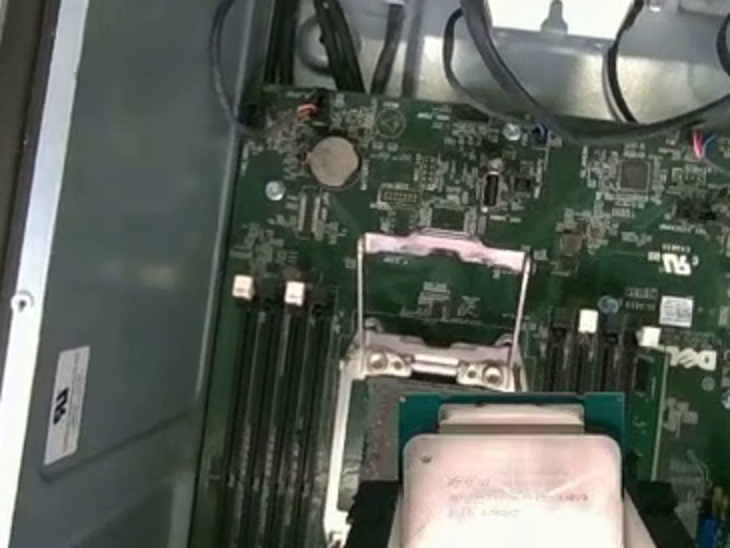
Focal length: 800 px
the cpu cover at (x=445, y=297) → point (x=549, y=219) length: 5.3cm
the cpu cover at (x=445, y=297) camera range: 32.4cm
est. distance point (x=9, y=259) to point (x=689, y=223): 24.3cm
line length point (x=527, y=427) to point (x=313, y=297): 17.0cm
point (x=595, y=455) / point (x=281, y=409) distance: 19.5cm
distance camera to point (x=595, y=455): 15.3cm
